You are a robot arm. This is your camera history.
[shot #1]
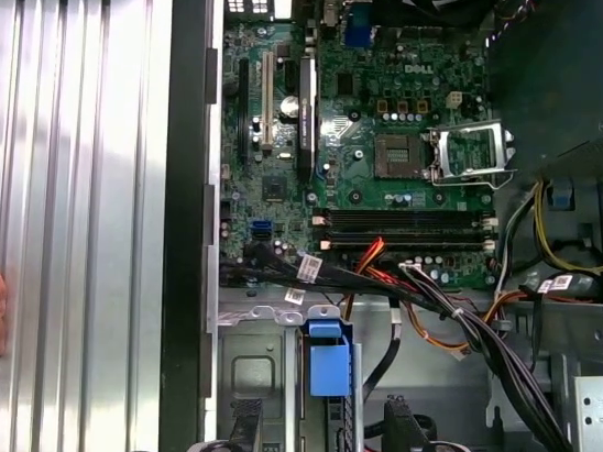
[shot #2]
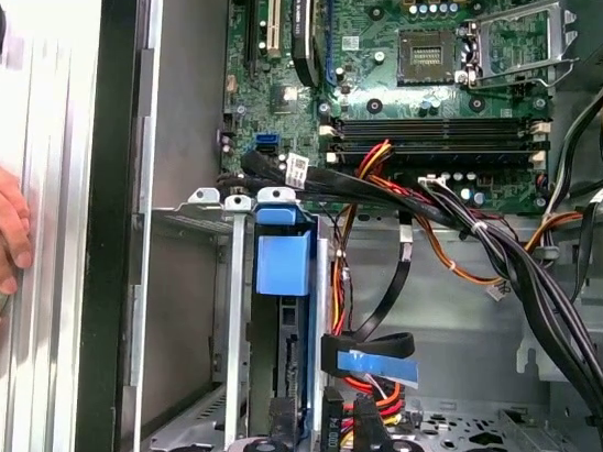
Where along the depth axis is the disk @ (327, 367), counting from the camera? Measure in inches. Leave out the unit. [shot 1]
9.0
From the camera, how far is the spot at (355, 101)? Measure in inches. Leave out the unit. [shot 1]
15.8
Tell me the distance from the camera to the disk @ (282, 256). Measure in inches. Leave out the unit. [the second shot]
7.7
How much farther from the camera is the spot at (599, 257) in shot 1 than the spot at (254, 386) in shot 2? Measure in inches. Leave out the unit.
7.9
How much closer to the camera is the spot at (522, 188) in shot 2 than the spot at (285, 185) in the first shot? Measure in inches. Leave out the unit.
2.7
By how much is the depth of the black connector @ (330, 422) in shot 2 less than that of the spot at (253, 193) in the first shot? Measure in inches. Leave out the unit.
7.6
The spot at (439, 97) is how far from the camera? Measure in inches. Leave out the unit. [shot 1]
15.9
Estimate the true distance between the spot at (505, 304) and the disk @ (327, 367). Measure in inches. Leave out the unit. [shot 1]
8.0
